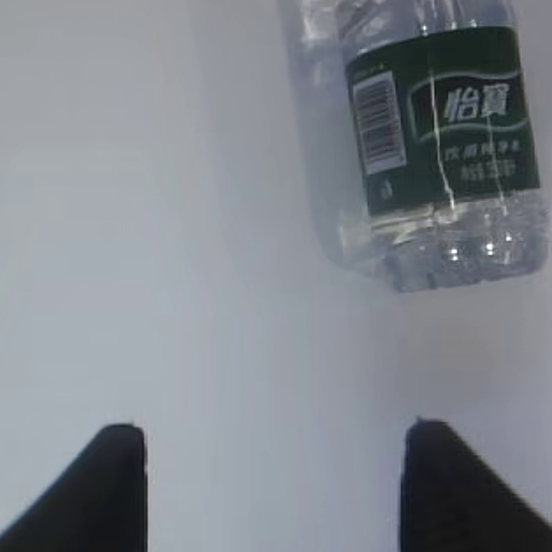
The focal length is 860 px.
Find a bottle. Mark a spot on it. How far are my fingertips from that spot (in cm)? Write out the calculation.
Where the fingertips would meet: pixel (275, 485), depth ≈ 12.0 cm
Bottle: pixel (424, 4), depth ≈ 28.0 cm
Forward = object depth − fingertip depth = 28.0 − 12.0 = 16.0 cm
Right of the fingertips ≈ 5.1 cm
Down from the fingertips ≈ -11.3 cm
Straight-line distance = √(forward² + right² + down²) = √(16.0² + 5.1² + (-11.3)²) = 20.2 cm
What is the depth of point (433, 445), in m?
0.109
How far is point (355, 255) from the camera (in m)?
0.333
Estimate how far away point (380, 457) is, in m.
0.333
